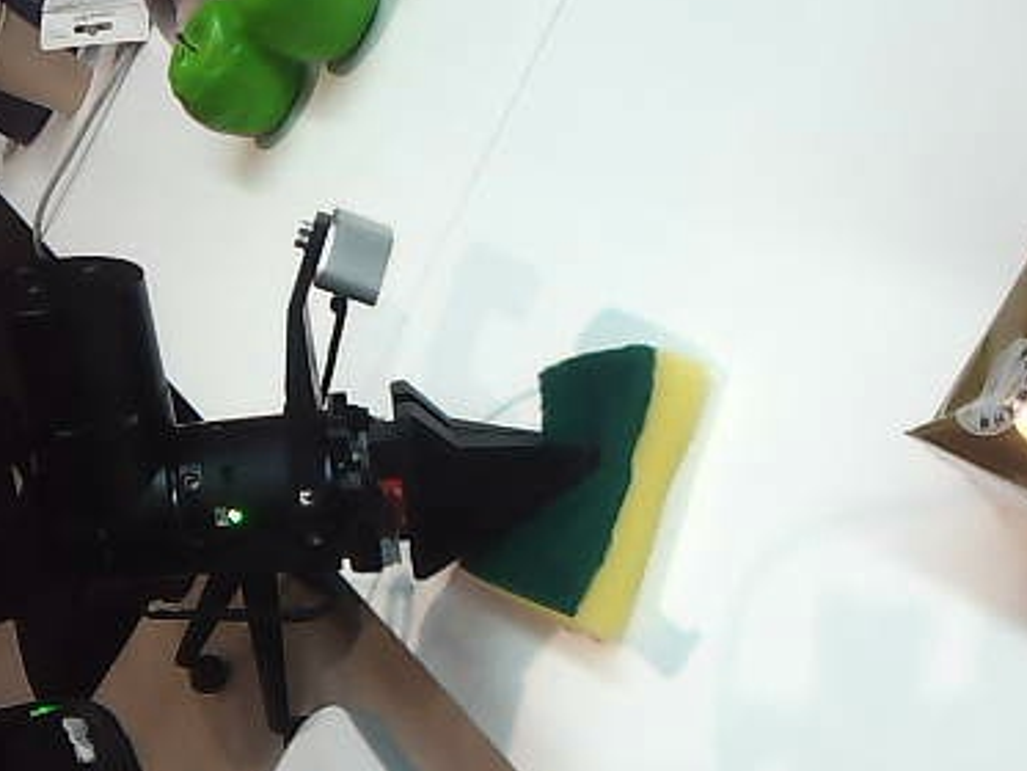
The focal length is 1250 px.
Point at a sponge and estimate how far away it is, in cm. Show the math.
Pixel: (629, 400)
Edge pixels: (541, 606), (644, 348)
Span in pixels = sqrt((644 - 541)**2 + (606 - 348)**2) = 278 px
Real span ~ 10.5 cm
Depth = focal length * real span / span in pixels = 1250 * 10.5 / 278 = 47.2 cm
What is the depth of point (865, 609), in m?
0.373
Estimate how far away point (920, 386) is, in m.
0.381
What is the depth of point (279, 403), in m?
0.714
